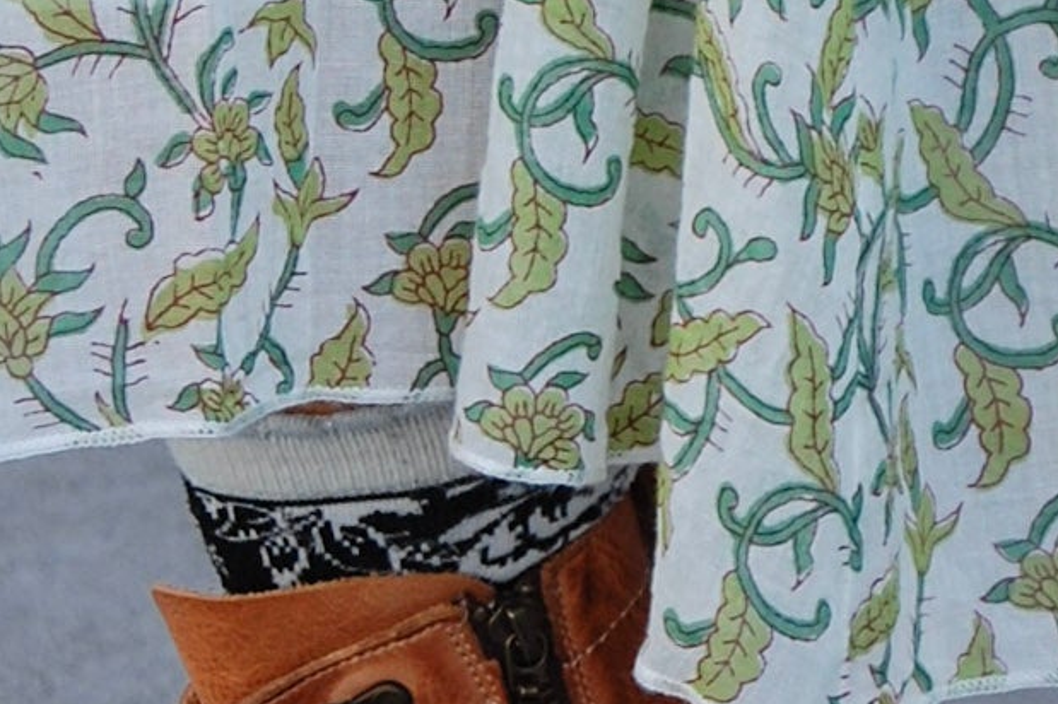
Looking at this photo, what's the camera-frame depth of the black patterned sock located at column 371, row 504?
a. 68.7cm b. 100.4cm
b. 100.4cm
